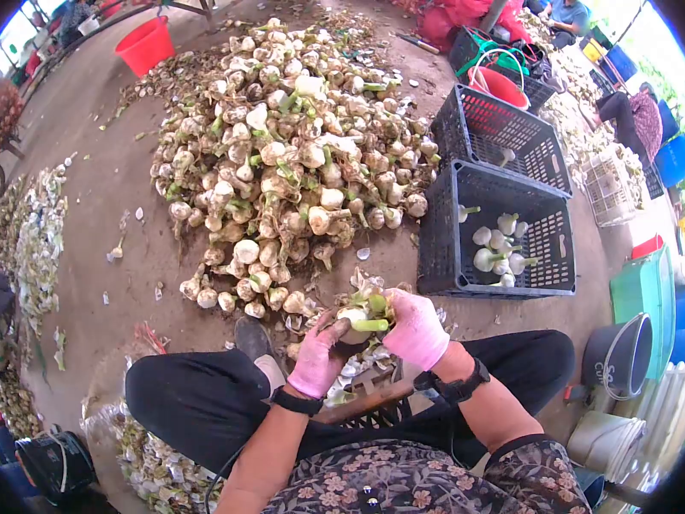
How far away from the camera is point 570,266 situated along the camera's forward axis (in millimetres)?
544

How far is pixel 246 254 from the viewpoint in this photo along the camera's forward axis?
607mm

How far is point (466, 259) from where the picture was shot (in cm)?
72.1

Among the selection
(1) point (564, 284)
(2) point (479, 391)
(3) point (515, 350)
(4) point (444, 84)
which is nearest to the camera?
(2) point (479, 391)

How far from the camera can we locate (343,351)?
1.204ft

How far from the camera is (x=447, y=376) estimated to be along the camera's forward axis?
0.294 metres

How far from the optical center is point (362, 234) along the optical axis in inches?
28.04

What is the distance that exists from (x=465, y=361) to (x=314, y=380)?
0.649 feet

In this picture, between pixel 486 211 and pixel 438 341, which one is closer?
pixel 438 341

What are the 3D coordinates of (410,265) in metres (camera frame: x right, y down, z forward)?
(0.190, 0.025, 0.724)

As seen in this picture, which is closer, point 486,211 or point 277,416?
point 277,416

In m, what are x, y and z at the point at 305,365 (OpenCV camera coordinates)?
(-0.047, 0.141, 0.320)

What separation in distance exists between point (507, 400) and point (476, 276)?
0.512 metres

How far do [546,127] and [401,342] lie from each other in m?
0.949

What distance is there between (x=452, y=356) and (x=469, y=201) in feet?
1.811

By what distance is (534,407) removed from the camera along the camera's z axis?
32.8 cm

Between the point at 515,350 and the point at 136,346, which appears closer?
the point at 515,350

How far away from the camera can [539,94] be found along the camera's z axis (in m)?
0.766

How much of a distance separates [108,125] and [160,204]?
2.217ft

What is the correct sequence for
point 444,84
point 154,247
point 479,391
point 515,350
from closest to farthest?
point 479,391 → point 515,350 → point 154,247 → point 444,84

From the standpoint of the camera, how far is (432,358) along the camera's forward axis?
0.301 m

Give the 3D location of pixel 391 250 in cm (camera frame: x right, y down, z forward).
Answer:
(13.7, -1.7, 73.0)

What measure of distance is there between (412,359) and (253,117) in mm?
610
